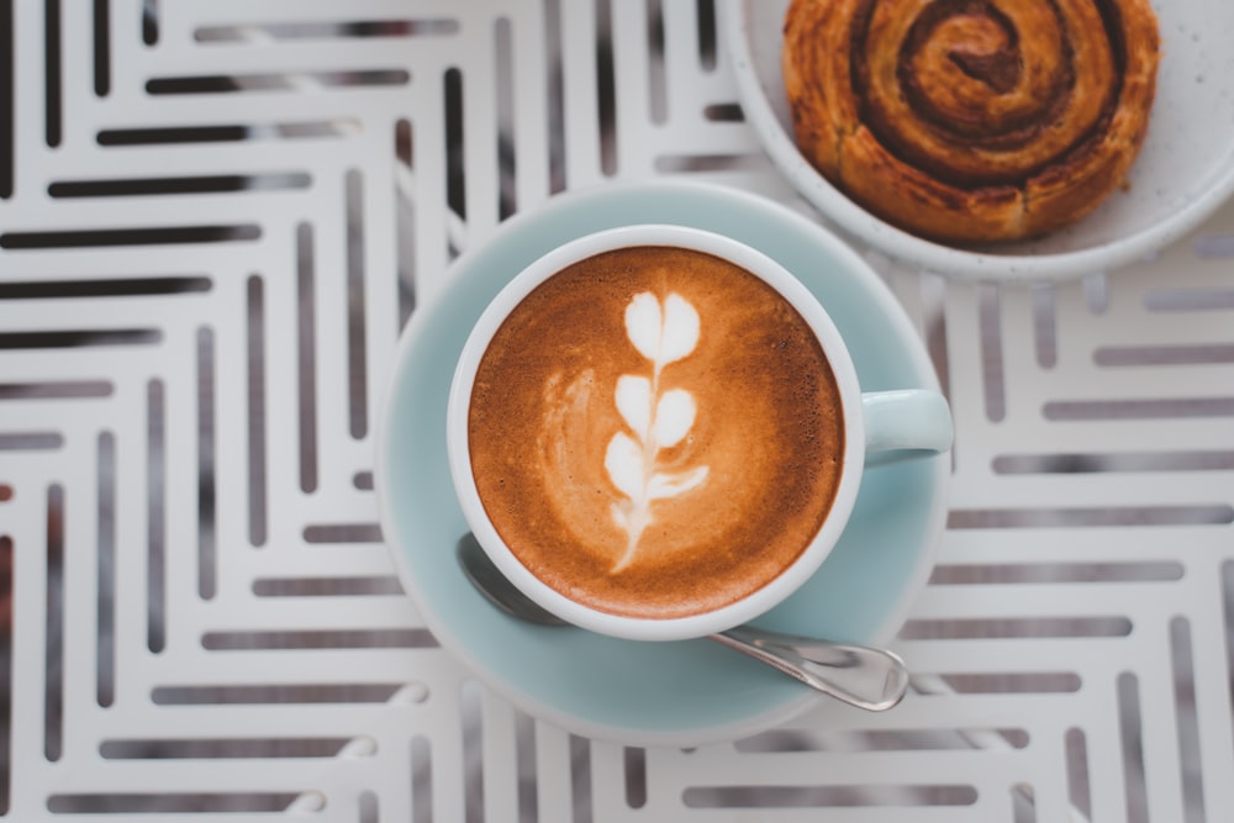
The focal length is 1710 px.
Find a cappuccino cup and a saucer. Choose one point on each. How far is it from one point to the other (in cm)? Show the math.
Cappuccino cup: pixel (668, 432), depth ≈ 42.2 cm
Saucer: pixel (617, 665), depth ≈ 45.7 cm
Difference across the image ≈ 6.4 cm
Depth difference = 45.7 − 42.2 = 3.5 cm
Total distance = √(difference across the image² + depth difference²) = √(6.4² + 3.5²) = 7.3 cm
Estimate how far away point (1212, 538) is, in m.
0.496
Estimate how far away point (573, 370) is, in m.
0.426
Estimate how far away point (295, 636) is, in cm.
51.8
